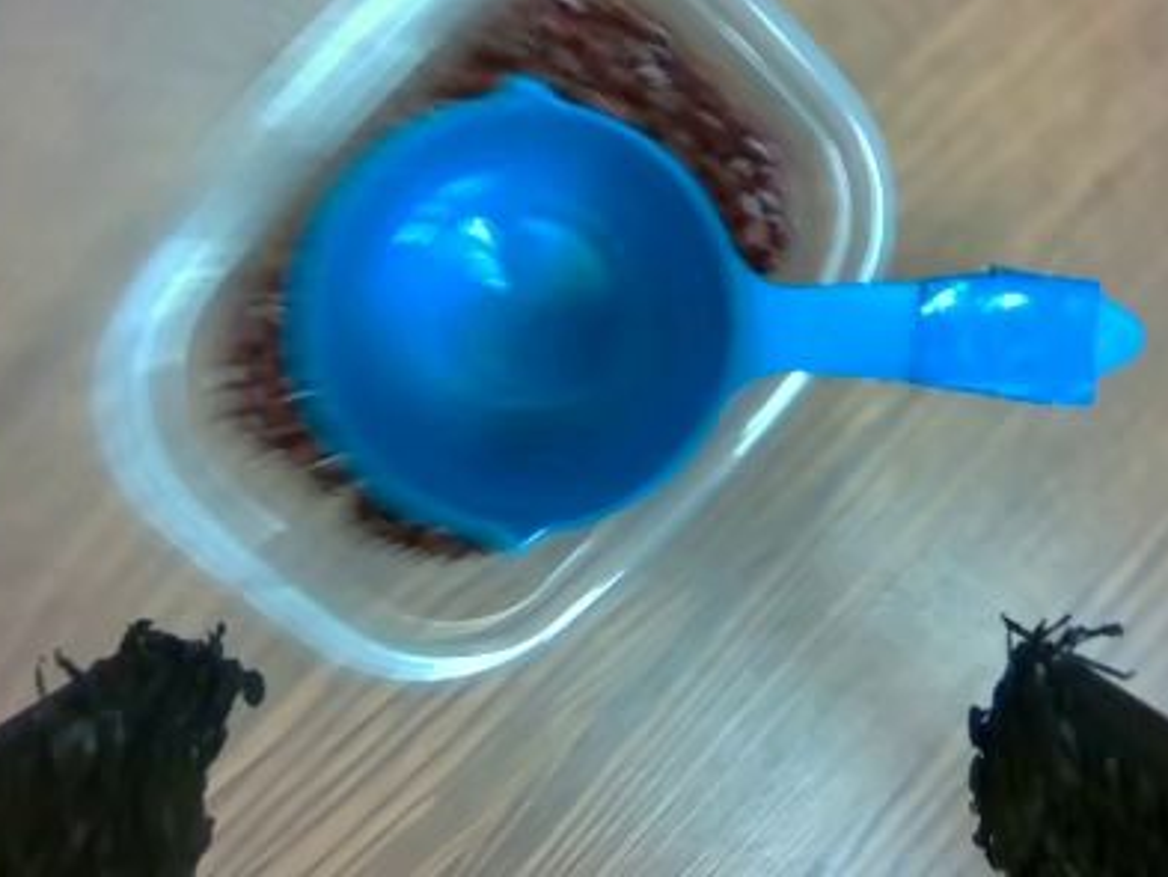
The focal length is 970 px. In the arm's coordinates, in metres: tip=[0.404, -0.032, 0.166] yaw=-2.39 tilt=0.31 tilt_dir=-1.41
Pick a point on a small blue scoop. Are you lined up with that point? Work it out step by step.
Small blue scoop: at (536, 316)
Where the gripper would land: (516, 385)
Offset right in the picture ≈ 0.006 m
Offset up in the picture ≈ 0.016 m
Picture right, in the arm's axes = (cos(yaw), sin(yaw)) = (cos(-2.39), sin(-2.39)) = (-0.731, -0.683)
Picture up, in the arm's axes = (-sin(yaw), cos(yaw)) = (0.683, -0.731)
Move = offset right * picture right + offset up * picture up = 0.006 * (-0.731, -0.683) + 0.016 * (0.683, -0.731) = (0.007, -0.016) m
New position = tip + move = (0.404, -0.032) + (0.007, -0.016) = (0.411, -0.048) m
Distance to move = sqrt(0.007^2 + (-0.016)^2) = 0.017 m
Lined up (within 0.02 m)? 0.017 < 0.02, so yes
